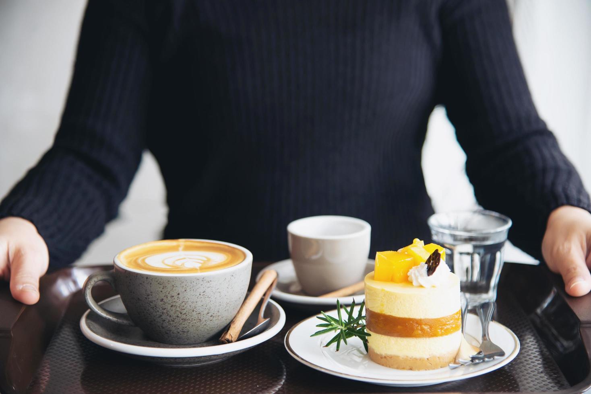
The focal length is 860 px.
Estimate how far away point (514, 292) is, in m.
0.771
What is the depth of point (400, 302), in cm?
60.9
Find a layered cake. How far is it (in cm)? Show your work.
Pixel: (412, 308)
Edge pixels: (411, 243), (415, 368)
Apparent size = sqrt((415 - 411)^2 + (368 - 243)^2) = 125 px
Real size ≈ 8.9 cm
Depth = focal length * real size / apparent size = 860 * 8.9 / 125 = 61.2 cm
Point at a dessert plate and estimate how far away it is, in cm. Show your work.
Pixel: (385, 375)
Edge pixels: (288, 350), (513, 357)
Apparent size = sqrt((513 - 288)^2 + (357 - 350)^2) = 225 px
Real size ≈ 15.7 cm
Depth = focal length * real size / apparent size = 860 * 15.7 / 225 = 60.0 cm
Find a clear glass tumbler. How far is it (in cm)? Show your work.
Pixel: (473, 249)
Edge pixels: (461, 211), (488, 300)
Apparent size = sqrt((488 - 461)^2 + (300 - 211)^2) = 93 px
Real size ≈ 8.2 cm
Depth = focal length * real size / apparent size = 860 * 8.2 / 93 = 75.8 cm
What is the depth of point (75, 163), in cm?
91.2
